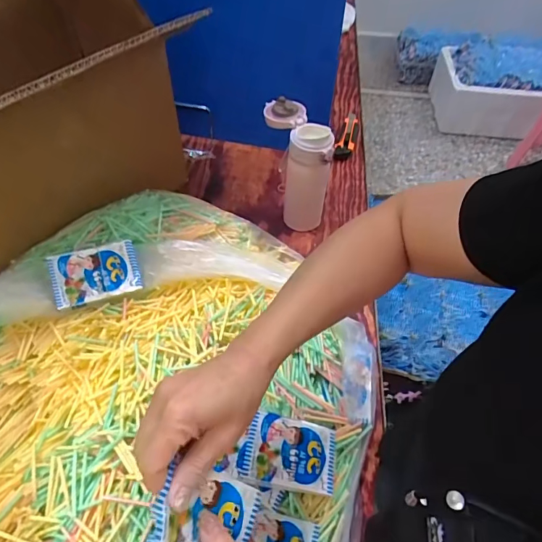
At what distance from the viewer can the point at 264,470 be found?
1.424ft

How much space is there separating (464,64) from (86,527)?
7.020 feet

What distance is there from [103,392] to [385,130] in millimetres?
1923

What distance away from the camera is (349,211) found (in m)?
0.767

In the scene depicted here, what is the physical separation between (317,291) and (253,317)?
193 mm

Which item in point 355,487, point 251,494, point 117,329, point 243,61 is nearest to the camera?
point 251,494

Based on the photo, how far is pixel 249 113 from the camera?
945 millimetres

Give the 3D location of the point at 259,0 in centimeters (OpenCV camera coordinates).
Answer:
(-1.5, -33.8, 52.1)

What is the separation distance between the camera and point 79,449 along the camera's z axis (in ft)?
1.482

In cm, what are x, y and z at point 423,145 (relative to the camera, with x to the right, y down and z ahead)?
(71.5, -58.9, 195.7)

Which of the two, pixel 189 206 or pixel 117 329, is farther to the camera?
pixel 189 206

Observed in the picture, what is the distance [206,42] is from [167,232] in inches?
12.89

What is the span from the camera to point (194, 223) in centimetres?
59.7

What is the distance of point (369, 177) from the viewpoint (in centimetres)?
183.8

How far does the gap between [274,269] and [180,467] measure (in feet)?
0.994

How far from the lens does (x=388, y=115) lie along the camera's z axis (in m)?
2.129

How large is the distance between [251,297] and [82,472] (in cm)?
26.8

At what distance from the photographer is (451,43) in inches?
79.83

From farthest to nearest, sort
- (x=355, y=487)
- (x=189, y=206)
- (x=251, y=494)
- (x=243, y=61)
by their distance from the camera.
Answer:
(x=243, y=61), (x=189, y=206), (x=355, y=487), (x=251, y=494)

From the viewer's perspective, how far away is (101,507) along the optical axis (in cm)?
42.5

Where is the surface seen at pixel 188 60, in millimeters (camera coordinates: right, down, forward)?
(-143, -365, 724)

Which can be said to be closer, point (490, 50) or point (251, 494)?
point (251, 494)

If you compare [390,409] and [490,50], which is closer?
[390,409]
